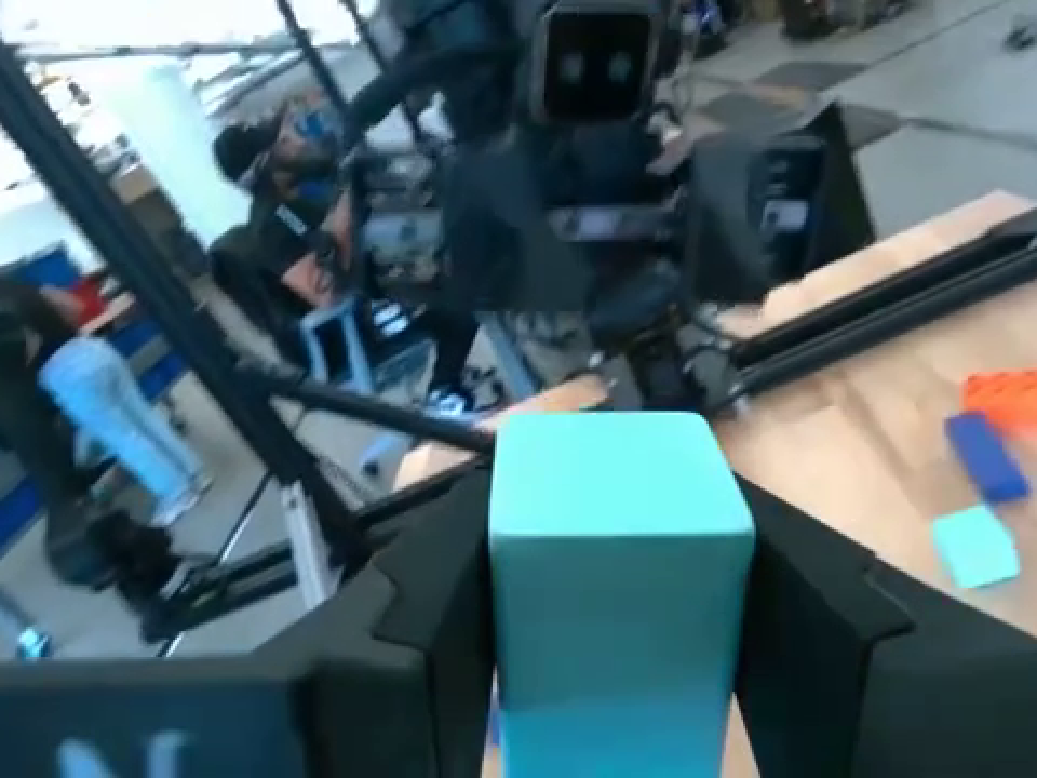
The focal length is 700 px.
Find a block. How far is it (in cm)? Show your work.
Position in the image: (618, 526)
Opposite edges: (493, 595), (742, 595)
Span in the image = 742 − 493 = 249 px
True span ≈ 3.0 cm
Distance = focal length × true span ÷ span in the image = 700 × 3.0 ÷ 249 = 8.4 cm
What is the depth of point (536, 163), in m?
0.27
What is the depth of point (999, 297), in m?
0.58
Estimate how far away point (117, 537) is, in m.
0.70
